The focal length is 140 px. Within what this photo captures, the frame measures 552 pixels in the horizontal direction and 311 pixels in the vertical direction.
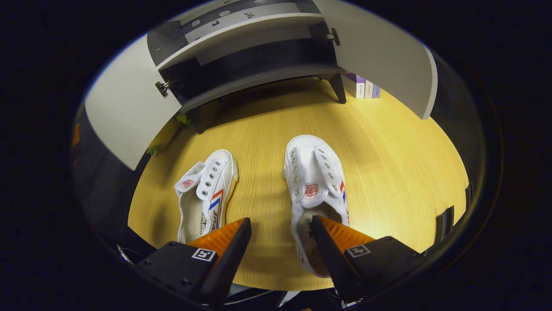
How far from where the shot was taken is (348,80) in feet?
1.098

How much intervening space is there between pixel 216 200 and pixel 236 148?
17.2cm

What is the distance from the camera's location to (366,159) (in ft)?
0.725

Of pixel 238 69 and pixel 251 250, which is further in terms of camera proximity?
pixel 238 69

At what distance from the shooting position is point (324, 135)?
11.23 inches

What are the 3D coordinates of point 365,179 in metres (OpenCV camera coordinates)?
(0.151, 0.040, 0.200)

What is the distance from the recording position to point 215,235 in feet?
0.334

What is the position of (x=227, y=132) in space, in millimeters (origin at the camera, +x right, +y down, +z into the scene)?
(-151, -90, 391)

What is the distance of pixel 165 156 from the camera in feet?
1.451

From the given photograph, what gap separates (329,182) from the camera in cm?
15.4

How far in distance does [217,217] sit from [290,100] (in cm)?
42.0

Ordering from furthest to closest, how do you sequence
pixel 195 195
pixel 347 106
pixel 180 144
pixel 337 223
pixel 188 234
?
pixel 180 144 → pixel 347 106 → pixel 195 195 → pixel 188 234 → pixel 337 223

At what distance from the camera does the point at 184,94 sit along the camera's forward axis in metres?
0.351

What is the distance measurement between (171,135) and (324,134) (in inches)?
23.99

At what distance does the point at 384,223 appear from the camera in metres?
0.143

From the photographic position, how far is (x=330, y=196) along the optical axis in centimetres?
14.7

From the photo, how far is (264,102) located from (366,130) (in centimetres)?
35.2

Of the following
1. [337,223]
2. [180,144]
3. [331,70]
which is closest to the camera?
[337,223]

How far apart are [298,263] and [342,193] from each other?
13.6cm

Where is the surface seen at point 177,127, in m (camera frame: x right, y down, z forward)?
(-0.463, -0.168, 0.504)

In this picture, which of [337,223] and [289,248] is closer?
[337,223]

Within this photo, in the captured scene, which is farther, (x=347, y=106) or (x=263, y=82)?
(x=347, y=106)

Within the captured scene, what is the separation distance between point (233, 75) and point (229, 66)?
0.107m
